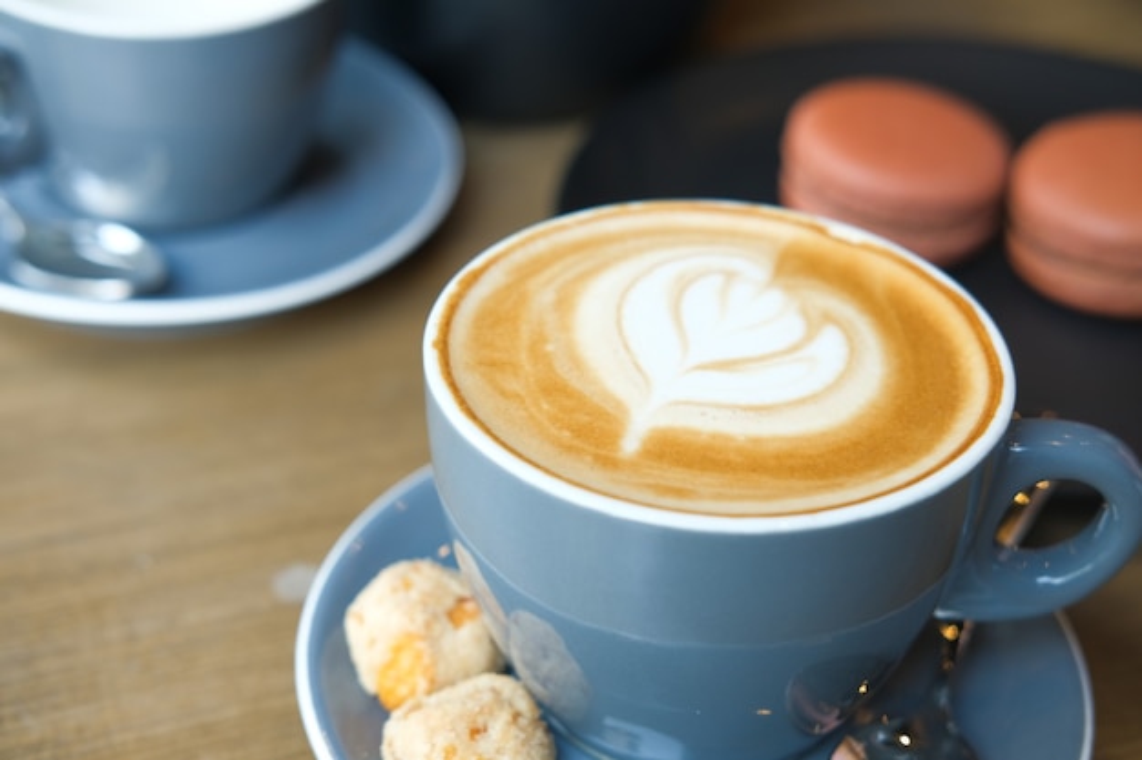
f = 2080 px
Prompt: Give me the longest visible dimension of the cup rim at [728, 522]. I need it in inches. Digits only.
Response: 3.4

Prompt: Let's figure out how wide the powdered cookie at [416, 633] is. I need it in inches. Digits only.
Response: 0.9

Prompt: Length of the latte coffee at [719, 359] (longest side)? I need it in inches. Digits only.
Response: 3.6

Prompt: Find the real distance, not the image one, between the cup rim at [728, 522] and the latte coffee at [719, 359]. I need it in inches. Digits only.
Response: 1.7

